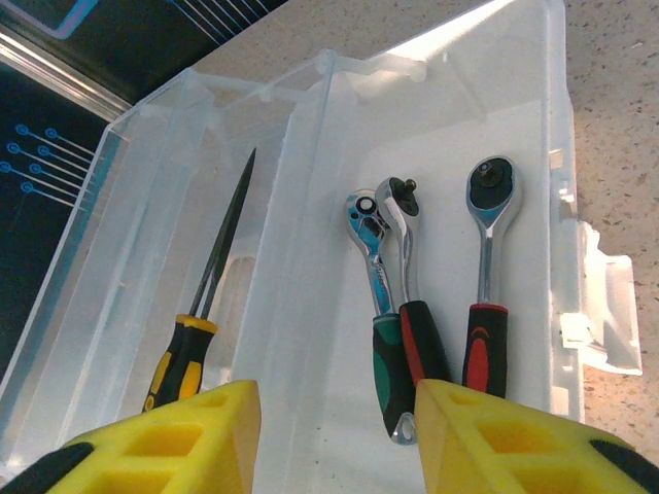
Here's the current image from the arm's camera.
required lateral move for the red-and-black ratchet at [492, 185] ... Right
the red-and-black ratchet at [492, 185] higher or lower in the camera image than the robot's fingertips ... Higher
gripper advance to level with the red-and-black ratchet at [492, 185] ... 14.0 cm
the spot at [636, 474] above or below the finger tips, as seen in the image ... Below
